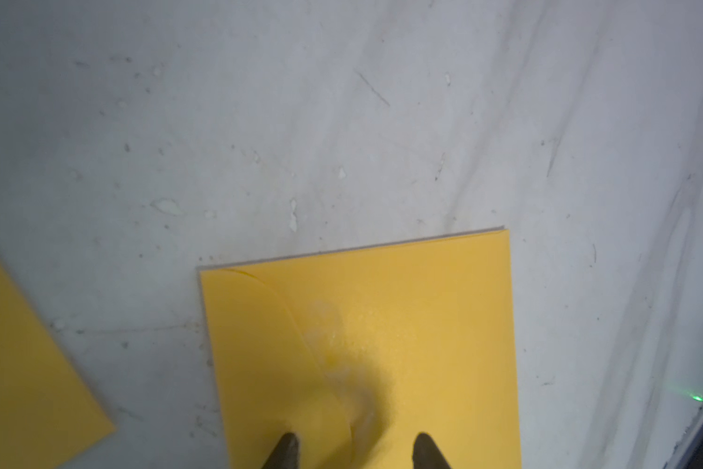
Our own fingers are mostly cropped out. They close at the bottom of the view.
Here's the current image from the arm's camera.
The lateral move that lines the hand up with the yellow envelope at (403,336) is 15 mm to the right.
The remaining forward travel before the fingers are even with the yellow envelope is 27 mm.
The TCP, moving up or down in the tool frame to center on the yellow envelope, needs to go 19 mm up.
